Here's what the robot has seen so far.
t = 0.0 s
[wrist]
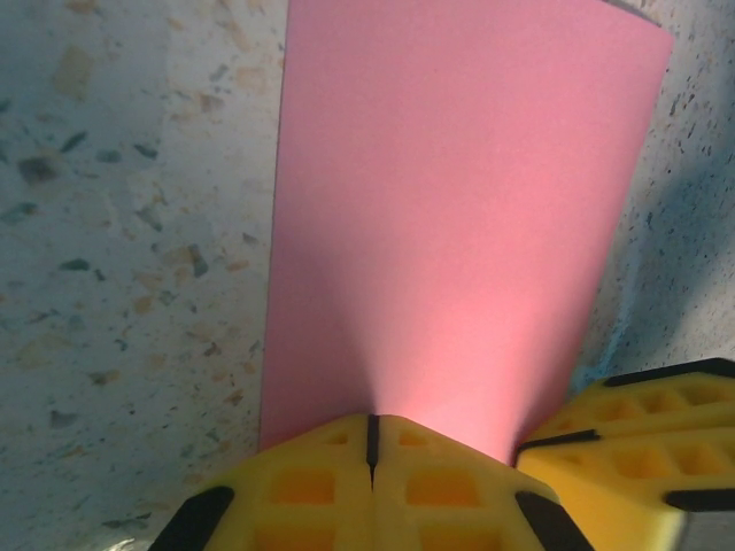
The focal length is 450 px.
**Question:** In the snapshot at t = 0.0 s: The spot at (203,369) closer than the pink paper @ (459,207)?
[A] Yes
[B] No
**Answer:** [A]

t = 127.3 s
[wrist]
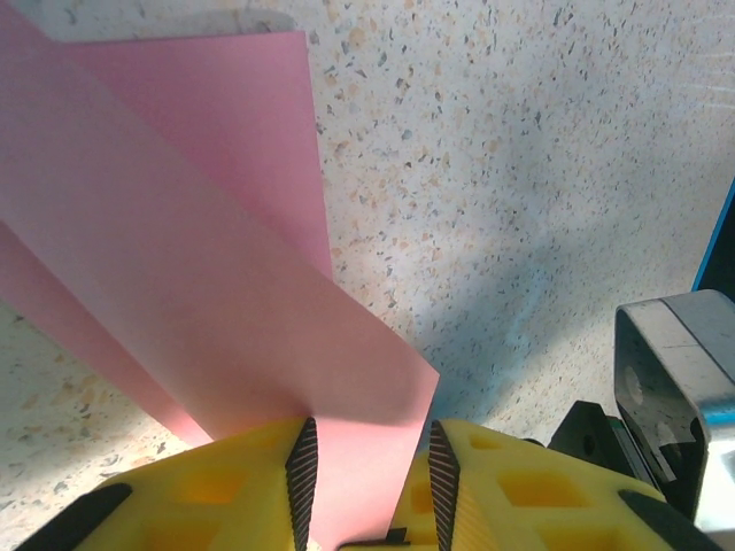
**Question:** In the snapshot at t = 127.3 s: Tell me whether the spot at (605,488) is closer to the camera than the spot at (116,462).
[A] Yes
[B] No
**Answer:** [A]

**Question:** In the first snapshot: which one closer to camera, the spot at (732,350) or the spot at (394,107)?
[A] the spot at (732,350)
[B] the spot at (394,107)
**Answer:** [B]

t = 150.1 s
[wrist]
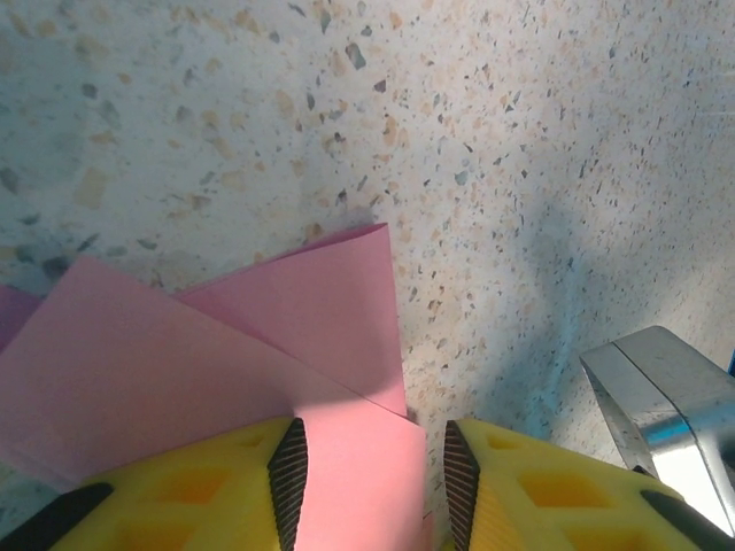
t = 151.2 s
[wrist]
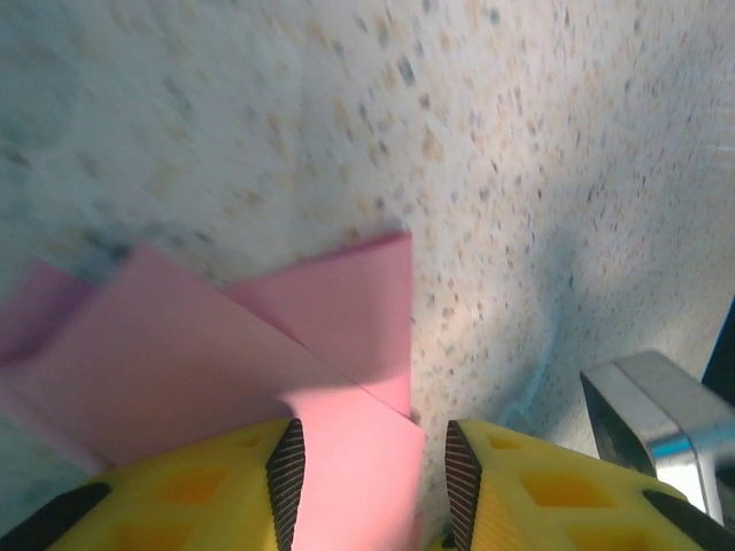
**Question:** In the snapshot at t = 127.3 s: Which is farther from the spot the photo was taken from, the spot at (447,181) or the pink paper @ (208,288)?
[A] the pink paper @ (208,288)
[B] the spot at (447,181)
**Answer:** [B]

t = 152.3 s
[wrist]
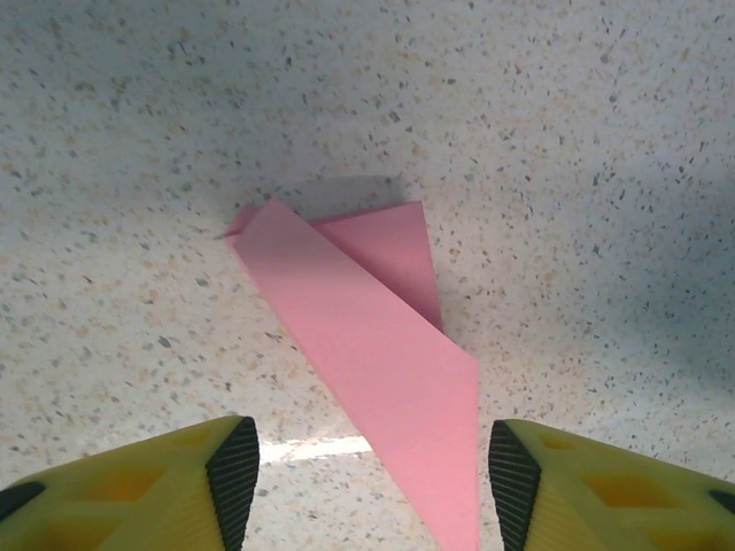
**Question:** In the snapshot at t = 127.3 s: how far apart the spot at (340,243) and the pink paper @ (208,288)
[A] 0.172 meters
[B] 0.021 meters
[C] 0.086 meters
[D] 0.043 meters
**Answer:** [D]

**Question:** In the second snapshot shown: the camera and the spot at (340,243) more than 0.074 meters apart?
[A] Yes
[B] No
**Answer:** [A]

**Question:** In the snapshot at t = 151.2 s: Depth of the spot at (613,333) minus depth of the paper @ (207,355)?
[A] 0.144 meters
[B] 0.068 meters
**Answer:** [A]

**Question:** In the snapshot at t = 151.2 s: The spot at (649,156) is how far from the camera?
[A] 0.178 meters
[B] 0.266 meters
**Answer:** [A]

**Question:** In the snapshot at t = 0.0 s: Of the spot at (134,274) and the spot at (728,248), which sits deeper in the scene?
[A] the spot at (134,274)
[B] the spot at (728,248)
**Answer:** [B]

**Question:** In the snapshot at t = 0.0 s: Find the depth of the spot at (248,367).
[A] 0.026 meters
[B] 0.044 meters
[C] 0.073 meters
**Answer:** [C]

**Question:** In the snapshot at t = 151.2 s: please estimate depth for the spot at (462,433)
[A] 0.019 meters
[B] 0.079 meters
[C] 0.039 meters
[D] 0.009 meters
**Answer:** [B]

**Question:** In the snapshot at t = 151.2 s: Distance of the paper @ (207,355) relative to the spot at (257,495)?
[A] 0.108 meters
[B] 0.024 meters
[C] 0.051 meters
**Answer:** [B]

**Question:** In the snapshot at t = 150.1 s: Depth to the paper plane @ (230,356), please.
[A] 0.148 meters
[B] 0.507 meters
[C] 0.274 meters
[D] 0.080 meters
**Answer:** [D]

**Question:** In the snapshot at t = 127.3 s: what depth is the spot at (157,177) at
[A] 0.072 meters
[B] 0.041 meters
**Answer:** [A]

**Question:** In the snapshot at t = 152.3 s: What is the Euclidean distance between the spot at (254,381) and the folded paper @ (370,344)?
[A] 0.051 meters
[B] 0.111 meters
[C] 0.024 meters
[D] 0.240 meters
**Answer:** [A]

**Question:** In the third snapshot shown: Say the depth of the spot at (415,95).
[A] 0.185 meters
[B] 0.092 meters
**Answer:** [B]

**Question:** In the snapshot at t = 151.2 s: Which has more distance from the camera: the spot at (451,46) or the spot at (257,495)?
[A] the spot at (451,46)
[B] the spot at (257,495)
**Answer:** [A]

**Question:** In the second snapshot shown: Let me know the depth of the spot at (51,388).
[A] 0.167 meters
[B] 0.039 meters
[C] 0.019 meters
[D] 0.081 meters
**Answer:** [D]

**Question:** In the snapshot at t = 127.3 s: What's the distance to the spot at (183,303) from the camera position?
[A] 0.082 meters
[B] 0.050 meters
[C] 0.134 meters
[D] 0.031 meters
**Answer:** [A]

